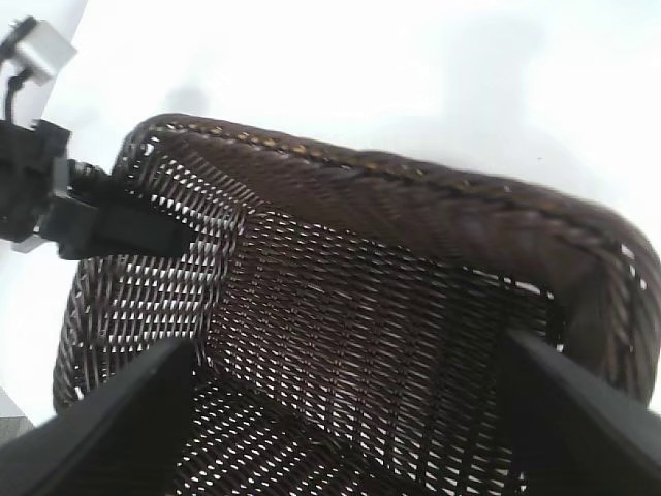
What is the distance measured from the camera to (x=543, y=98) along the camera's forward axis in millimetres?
289

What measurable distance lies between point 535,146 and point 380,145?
9.1 cm

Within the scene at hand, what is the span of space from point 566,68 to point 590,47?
0.016 metres

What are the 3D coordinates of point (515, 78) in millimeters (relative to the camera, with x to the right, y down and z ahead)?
(103, -89, 300)

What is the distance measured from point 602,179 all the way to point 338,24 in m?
0.209

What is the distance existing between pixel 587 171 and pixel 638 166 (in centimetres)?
2.2

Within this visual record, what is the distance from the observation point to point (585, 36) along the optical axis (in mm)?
287

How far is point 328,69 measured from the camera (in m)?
0.368

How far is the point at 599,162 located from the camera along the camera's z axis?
26.6 cm

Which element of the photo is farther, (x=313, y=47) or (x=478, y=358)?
(x=313, y=47)

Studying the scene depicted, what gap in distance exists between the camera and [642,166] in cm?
25.6

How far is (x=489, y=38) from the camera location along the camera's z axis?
0.314 m

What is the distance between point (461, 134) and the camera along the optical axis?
0.306 m

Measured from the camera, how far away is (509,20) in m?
0.312

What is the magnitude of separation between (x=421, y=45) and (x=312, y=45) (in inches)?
3.37

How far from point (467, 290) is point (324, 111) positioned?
156mm

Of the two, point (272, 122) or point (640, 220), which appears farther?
point (272, 122)

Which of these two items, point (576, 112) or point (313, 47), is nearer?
point (576, 112)

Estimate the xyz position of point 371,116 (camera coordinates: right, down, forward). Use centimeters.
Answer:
(2.5, -7.7, 34.0)

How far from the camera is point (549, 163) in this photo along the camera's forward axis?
0.278 m

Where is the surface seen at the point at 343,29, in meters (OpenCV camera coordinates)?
(0.008, -0.144, 0.372)
